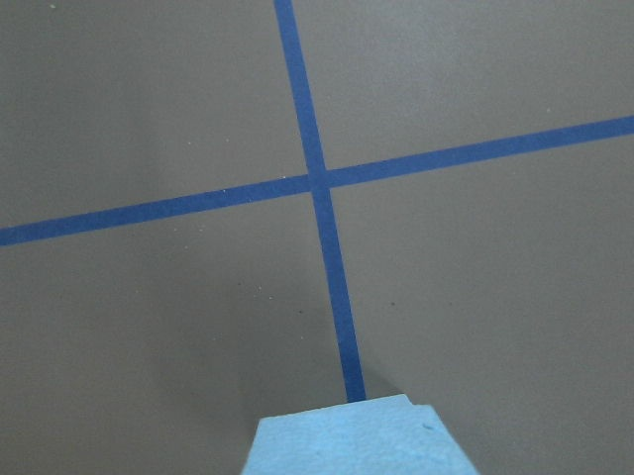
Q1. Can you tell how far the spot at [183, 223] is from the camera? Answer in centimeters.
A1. 24.9

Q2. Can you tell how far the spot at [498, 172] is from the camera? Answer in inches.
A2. 9.7

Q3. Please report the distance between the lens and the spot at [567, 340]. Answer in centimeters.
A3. 23.9

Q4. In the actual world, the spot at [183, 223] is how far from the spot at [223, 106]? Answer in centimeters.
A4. 6.8

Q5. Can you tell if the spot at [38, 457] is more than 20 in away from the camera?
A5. no

